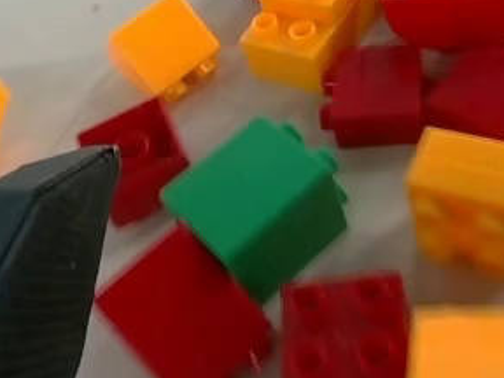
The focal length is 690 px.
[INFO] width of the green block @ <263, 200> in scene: 38 millimetres
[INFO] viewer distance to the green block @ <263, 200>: 181 millimetres
